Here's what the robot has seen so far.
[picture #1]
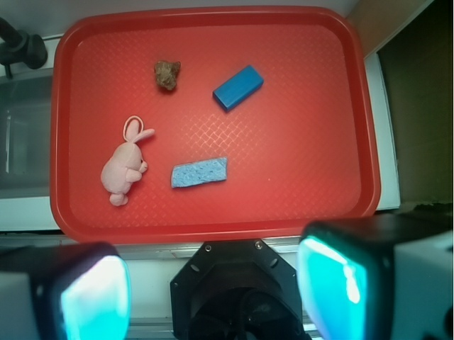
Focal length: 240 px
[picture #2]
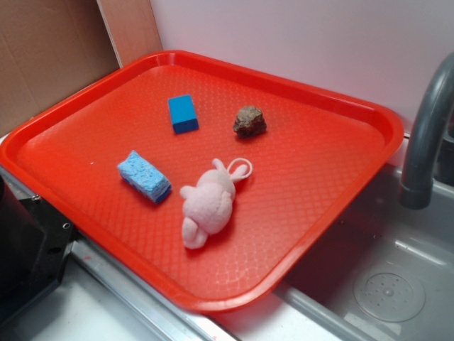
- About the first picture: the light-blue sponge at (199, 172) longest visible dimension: 64 millimetres.
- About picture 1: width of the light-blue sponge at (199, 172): 26 millimetres.
